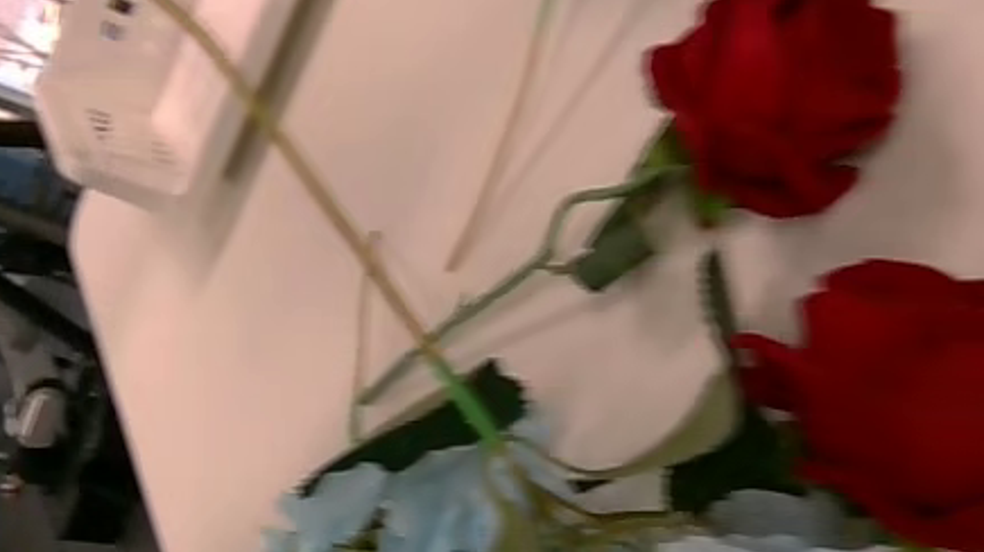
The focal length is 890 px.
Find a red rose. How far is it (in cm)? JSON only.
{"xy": [774, 89], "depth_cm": 25.6}
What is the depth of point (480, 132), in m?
0.47
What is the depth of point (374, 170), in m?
0.54
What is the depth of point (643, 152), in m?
0.34
